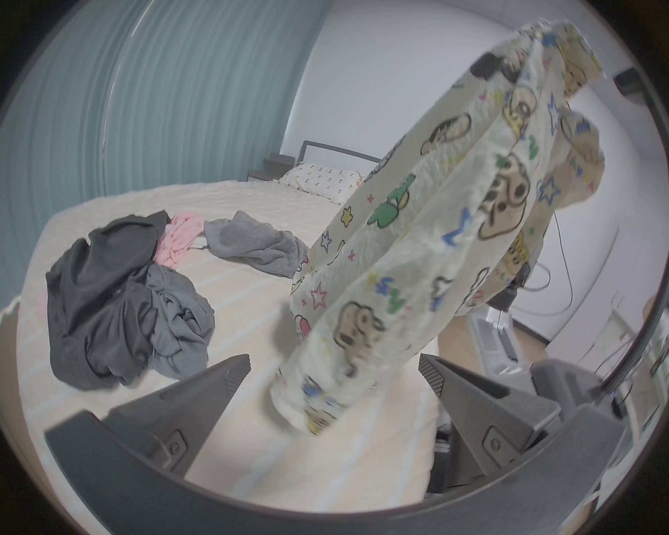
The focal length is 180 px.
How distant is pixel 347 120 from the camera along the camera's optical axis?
136.0 cm

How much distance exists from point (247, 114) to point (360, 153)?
107.0 cm

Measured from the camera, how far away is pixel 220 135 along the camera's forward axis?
3.635 feet

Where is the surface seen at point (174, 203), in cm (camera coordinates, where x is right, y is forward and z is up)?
(-66.6, 58.1, 26.5)

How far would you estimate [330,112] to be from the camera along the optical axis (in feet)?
4.571

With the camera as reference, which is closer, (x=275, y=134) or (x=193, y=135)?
(x=193, y=135)

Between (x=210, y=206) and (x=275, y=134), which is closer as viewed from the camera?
(x=210, y=206)

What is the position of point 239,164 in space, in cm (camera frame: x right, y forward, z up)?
(-88.1, 144.7, 96.8)

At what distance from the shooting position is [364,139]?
1365 millimetres

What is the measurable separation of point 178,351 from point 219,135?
1657mm

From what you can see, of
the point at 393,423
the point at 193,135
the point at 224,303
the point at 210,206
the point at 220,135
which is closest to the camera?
the point at 393,423

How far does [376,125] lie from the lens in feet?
4.189

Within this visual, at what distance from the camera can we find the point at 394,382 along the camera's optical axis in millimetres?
254

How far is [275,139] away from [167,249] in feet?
6.254

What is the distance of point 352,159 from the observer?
146.5 cm

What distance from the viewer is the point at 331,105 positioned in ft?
4.457

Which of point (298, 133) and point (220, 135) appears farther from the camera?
point (298, 133)

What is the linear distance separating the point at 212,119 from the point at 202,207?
102.3cm

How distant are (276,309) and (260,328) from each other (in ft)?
0.169

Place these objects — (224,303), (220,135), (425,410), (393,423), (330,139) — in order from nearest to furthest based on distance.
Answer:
(393,423) → (425,410) → (224,303) → (220,135) → (330,139)

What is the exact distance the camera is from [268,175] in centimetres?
164.8

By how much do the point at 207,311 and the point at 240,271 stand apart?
169mm

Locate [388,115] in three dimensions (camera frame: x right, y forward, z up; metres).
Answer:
(0.468, 1.208, 1.278)
